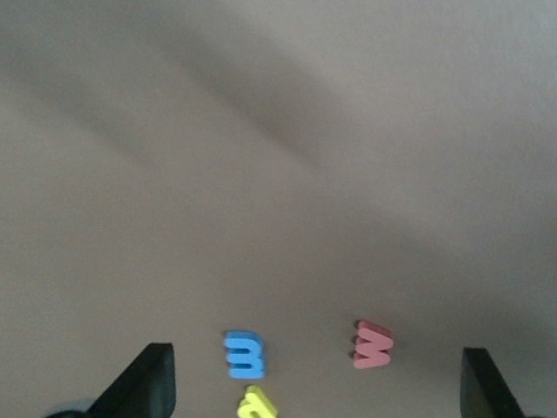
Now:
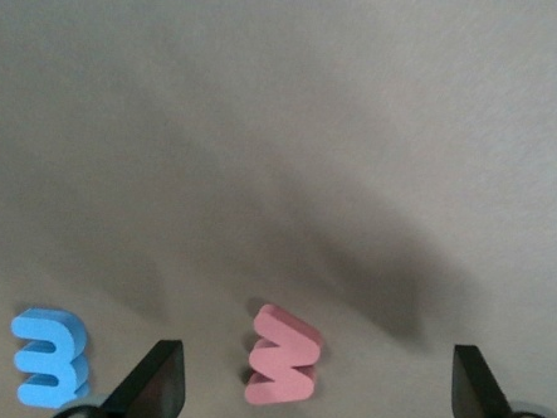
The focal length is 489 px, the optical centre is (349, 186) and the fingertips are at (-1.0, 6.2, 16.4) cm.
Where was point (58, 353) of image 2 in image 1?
[251, 353]
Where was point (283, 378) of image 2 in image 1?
[373, 356]
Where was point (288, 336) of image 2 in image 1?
[376, 336]
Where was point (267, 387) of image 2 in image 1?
[365, 360]
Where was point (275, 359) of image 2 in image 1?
[369, 347]
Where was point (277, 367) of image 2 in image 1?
[370, 351]
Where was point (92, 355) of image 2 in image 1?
[266, 351]
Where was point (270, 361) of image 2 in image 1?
[366, 349]
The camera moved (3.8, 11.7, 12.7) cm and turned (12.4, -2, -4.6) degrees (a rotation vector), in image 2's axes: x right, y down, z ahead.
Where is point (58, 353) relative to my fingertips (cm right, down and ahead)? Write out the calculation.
Same point in image 1: (251, 353)
Lens distortion: small
Without the rotation = (251, 353) rotated by (-12.4, 2, 4.6) degrees = (241, 472)
Parallax in x = 241 − 58 = 183 px
Pixels from centre = 241 − 349 = -108 px
Depth = (focal length × move right − pixels from centre × move ahead) / parallax = (489 × 3.8 − (-108) × 12.7) / 183 = (1858.2 − (-1371.6)) / 183 = 3229.8 / 183 = 17.6 cm
Right of the camera ≈ -10.6 cm
Down from the camera ≈ 6.1 cm
Offset = (right, down, depth) − fingertips = (-10.6, 6.1, 17.6) − (-1.0, 6.2, 16.4) = (-9.6, -0.1, 1.2) cm
Between the fingers? no
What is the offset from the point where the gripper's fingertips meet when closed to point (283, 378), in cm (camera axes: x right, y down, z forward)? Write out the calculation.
Same point in image 1: (373, 356)
Lens distortion: small
Without the rotation = (373, 356) rotated by (-12.4, 2, 4.6) degrees = (374, 489)
Parallax in y = 489 − 378 = 111 px
Pixels from centre = 489 − 186 = 303 px
Depth = (focal length × move down − pixels from centre × move ahead) / parallax = (489 × 11.7 − 303 × 12.7) / 111 = (5721.3 − 3848.1) / 111 = 1873.2 / 111 = 16.9 cm
Right of the camera = (x − centre x) × depth / focal length = (283 − 349) × 16.9 / 489 = -2.3 cm
Down from the camera = (y − centre y) × depth / focal length = (378 − 186) × 16.9 / 489 = 6.6 cm
Offset = (right, down, depth) − fingertips = (-2.3, 6.6, 16.9) − (-1.0, 6.2, 16.4) = (-1.3, 0.4, 0.5) cm
Between the fingers? yes
